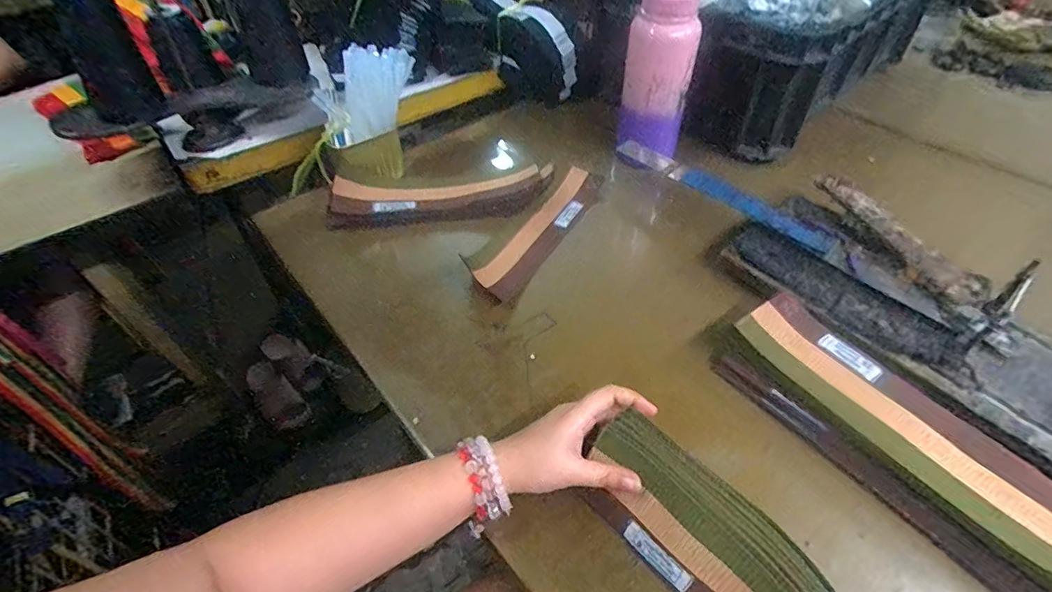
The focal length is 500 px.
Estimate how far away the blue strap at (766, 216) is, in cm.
59.8
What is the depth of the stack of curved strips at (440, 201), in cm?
69.5
